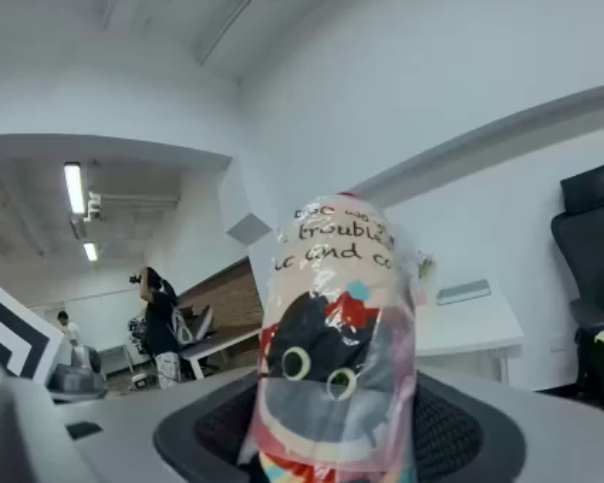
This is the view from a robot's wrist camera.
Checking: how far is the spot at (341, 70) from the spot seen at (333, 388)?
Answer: 159 cm
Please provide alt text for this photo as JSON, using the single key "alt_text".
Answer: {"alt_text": "A plastic-wrapped item printed with a cartoon face and handwritten-style text, in a white-walled room with people in the background."}
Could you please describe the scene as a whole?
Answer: The photo shows a white-walled indoor space viewed from a low, wide angle, with a shiny, illustrated item prominent in the foreground. A white desk and a dark chair are on the right, while people can be seen in a brightly lit area on the left.
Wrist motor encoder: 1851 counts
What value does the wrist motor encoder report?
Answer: 1851 counts
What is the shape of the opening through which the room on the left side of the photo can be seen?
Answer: The opening has a broad, arched top edge as it appears in the photo.
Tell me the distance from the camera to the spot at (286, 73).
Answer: 149 cm
